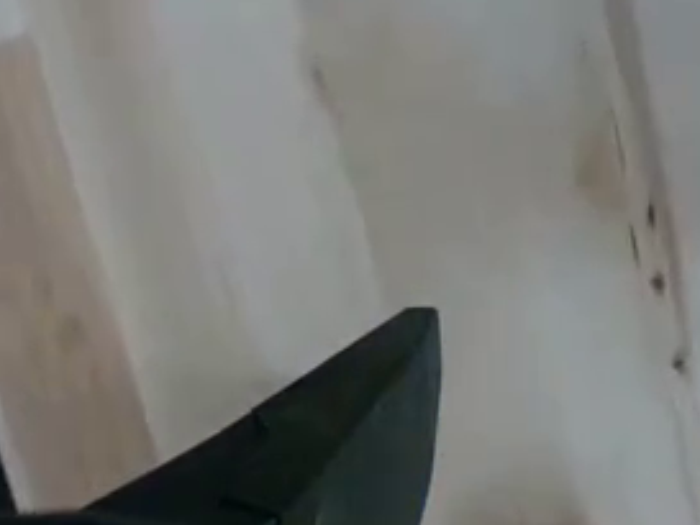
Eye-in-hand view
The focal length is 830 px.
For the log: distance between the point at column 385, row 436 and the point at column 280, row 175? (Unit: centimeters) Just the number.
19.9
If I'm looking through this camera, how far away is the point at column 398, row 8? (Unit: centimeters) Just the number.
25.6
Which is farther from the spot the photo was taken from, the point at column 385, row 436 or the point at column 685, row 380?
point at column 685, row 380
